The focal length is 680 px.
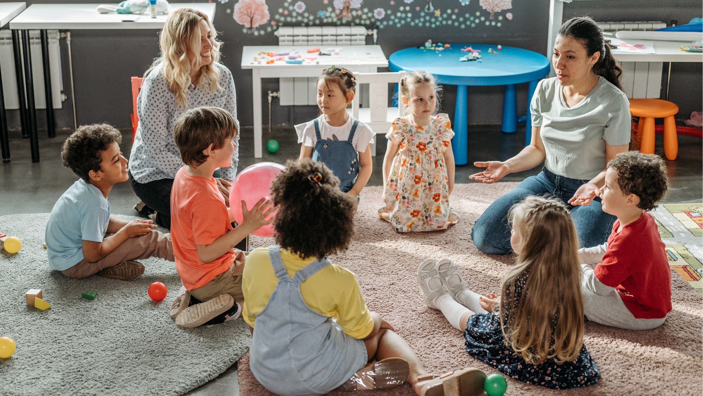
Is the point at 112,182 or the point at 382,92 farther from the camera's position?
the point at 382,92

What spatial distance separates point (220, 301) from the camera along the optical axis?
2.43m

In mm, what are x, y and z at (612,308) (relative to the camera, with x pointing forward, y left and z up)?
(2414, -923, -390)

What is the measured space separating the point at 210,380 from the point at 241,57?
10.2ft

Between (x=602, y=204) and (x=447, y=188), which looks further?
(x=447, y=188)

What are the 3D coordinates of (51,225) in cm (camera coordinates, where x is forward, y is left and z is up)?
(270, 118, -11)

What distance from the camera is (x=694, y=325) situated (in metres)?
2.49

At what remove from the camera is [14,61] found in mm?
4387

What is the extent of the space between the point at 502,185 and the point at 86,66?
297 centimetres

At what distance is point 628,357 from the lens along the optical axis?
2.28 m

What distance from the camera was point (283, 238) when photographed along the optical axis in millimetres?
1846

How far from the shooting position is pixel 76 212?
104 inches

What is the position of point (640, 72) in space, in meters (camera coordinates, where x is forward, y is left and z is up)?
(4.96, -2.10, 0.91)

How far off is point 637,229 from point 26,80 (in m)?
3.57

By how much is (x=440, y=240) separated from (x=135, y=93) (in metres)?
1.93

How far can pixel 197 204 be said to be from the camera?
229 centimetres

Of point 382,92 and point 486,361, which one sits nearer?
point 486,361

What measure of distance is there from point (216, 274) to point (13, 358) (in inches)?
27.9

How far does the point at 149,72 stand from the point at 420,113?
1.38 meters

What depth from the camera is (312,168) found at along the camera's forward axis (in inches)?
73.4

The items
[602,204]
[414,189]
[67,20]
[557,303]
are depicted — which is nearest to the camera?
[557,303]

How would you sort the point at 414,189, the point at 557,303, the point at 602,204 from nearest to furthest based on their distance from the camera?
the point at 557,303 → the point at 602,204 → the point at 414,189

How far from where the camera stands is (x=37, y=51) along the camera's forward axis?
4.63m
